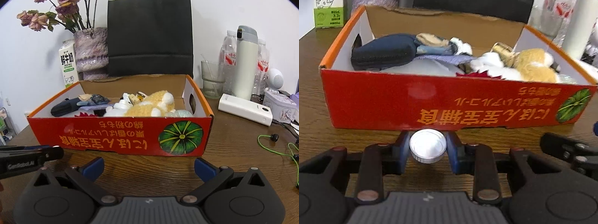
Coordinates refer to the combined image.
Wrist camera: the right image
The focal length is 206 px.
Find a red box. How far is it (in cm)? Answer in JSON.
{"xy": [387, 99], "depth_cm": 17.3}
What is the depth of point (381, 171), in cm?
7.6
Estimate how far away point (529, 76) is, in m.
0.216
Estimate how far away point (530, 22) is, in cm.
44.7
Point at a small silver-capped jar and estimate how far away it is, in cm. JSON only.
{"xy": [428, 146], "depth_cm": 13.4}
